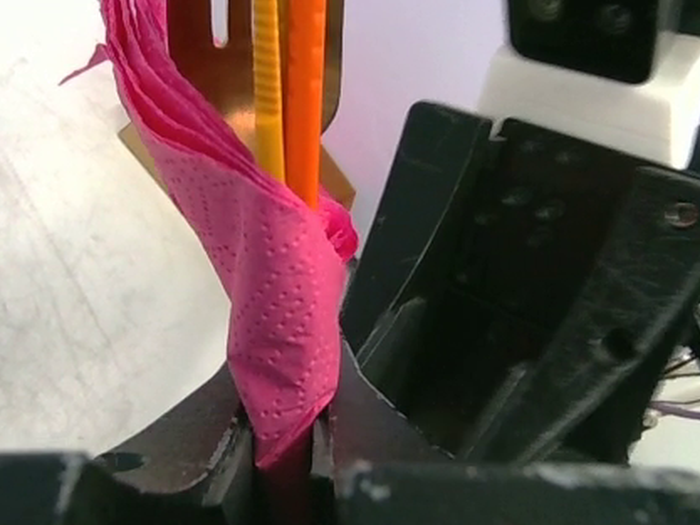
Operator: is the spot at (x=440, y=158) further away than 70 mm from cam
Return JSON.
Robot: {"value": true}
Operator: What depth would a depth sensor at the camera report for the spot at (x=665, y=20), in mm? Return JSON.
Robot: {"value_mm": 159}
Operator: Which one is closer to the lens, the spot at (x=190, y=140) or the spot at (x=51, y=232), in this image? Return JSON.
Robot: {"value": "spot at (x=190, y=140)"}
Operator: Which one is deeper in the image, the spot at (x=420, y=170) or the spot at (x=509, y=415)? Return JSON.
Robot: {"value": "spot at (x=420, y=170)"}
